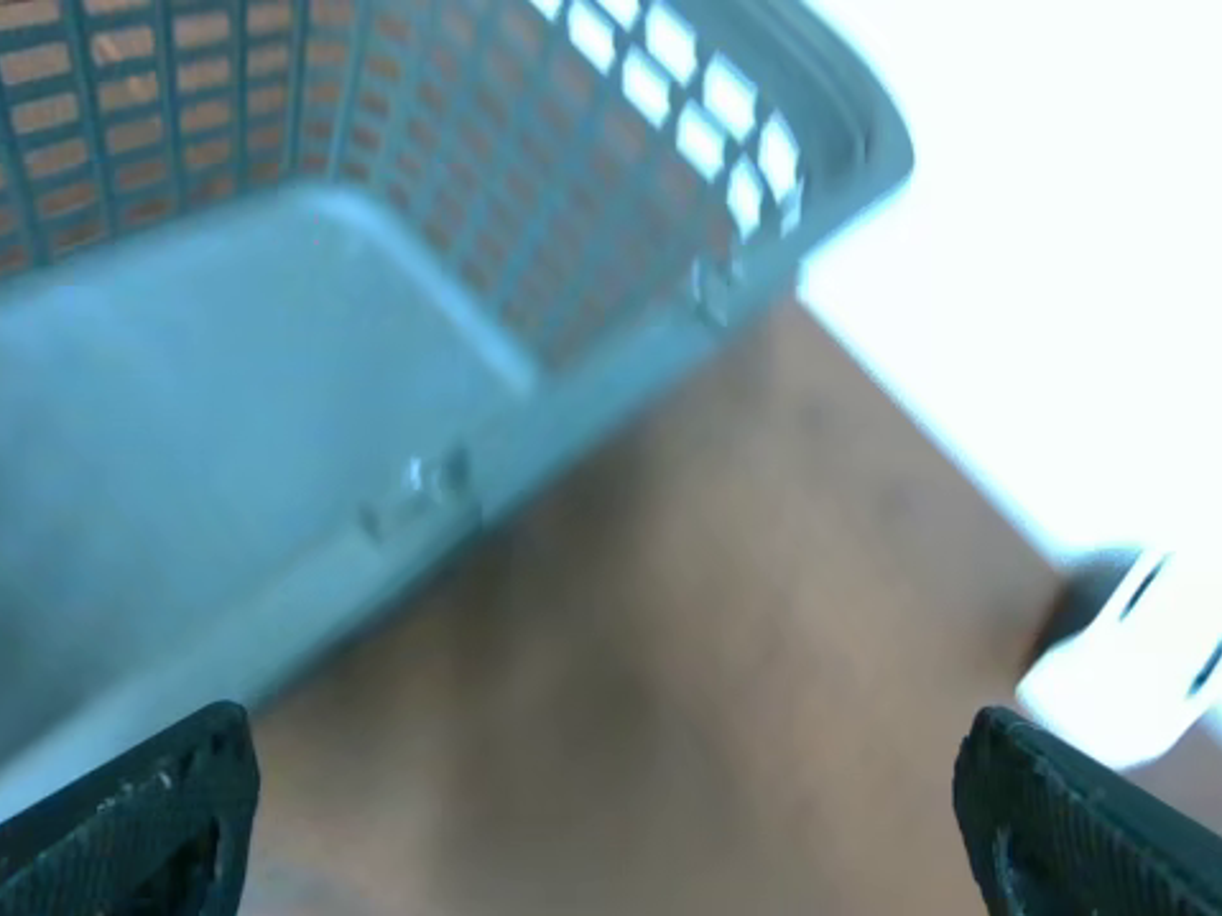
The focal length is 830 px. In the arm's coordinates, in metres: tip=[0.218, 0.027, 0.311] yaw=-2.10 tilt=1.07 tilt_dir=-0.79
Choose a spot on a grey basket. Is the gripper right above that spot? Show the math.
Grey basket: at (159, 437)
Where the gripper would land: (272, 906)
Offset right in the picture ≈ -0.098 m
Offset up in the picture ≈ 0.199 m
Picture right, in the arm's axes = (cos(yaw), sin(yaw)) = (cos(-2.10), sin(-2.10)) = (-0.505, -0.863)
Picture up, in the arm's axes = (-sin(yaw), cos(yaw)) = (0.863, -0.505)
Move = offset right × picture right + offset up × picture up = -0.098 × (-0.505, -0.863) + 0.199 × (0.863, -0.505) = (0.221, -0.016) m
New position = tip + move = (0.218, 0.027) + (0.221, -0.016) = (0.439, 0.011) m
Distance to move = √(0.221² + (-0.016)²) = 0.222 m
Lined up (within 0.02 m)? 0.222 ≥ 0.02, so no
